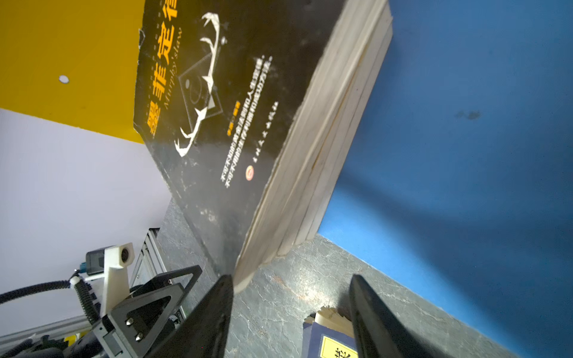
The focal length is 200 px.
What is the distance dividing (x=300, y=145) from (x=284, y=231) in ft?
0.16

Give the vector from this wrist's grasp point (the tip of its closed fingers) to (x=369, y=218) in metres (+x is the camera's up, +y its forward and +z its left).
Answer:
(0.023, 0.033, -0.051)

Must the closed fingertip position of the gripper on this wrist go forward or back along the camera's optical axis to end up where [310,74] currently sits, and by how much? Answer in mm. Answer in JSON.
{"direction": "back", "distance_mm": 18}

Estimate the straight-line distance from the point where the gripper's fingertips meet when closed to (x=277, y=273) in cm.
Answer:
26.4

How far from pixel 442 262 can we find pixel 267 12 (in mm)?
141

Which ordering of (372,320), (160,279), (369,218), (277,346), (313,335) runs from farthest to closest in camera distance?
(160,279)
(277,346)
(313,335)
(369,218)
(372,320)

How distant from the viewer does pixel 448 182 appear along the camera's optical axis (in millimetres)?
106

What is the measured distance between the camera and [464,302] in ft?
0.32

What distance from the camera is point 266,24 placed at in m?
0.09

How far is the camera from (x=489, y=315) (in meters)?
0.09

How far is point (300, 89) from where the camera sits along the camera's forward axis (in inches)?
3.11

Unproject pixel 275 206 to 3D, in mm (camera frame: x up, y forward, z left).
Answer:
(-15, 96, 7)

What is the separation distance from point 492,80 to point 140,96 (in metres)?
0.27

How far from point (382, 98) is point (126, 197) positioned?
0.70 m

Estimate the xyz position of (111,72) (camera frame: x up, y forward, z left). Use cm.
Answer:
(9.2, 19.6, 17.4)

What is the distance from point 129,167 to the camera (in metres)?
0.56

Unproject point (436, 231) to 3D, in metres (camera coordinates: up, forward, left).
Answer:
(-0.029, 0.106, -0.078)

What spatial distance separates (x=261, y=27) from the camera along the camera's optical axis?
0.09 m

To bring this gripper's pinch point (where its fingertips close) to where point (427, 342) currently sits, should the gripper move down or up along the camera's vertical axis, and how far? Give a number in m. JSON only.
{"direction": "down", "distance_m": 0.116}

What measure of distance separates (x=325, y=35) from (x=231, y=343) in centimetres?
47.4

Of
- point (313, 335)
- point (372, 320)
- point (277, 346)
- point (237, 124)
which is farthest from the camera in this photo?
point (277, 346)

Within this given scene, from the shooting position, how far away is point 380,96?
133mm

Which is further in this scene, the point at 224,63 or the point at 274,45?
the point at 224,63

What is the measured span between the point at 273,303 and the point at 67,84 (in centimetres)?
35.8

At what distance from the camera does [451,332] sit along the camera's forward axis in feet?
0.66

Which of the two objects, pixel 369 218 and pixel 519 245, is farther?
pixel 369 218
